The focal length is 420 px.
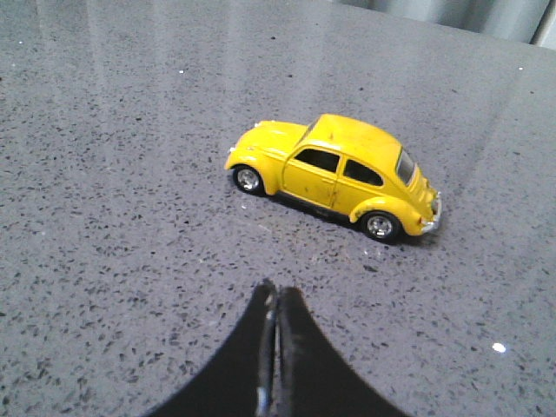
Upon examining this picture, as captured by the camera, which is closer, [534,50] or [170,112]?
[170,112]

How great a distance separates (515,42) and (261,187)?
0.49 m

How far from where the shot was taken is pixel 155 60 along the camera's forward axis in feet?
1.10

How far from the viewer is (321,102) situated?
319mm

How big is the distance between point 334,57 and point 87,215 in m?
0.29

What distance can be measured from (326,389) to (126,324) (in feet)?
0.34

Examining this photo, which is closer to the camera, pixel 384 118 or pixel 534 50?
pixel 384 118

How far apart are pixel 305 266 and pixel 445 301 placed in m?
0.06

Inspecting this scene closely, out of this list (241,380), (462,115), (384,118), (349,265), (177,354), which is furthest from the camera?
(462,115)

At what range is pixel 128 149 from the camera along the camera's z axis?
0.770 feet

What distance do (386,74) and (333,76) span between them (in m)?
0.06

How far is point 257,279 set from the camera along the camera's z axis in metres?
0.17

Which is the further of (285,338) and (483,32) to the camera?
(483,32)

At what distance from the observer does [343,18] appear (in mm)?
520

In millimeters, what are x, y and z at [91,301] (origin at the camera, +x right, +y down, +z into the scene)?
(-69, 37, 156)

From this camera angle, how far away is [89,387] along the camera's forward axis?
0.433 feet

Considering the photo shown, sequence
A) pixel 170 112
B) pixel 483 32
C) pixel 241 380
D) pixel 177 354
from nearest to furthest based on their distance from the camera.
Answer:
1. pixel 241 380
2. pixel 177 354
3. pixel 170 112
4. pixel 483 32

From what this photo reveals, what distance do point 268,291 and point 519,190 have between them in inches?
8.38

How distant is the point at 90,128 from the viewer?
0.809 ft

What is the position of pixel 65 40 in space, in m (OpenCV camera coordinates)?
(-0.172, -0.126, 0.341)

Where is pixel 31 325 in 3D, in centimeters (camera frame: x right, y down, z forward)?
(-8.5, 4.3, 14.5)

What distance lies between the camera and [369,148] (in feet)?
0.64

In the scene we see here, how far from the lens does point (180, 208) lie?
0.668 ft
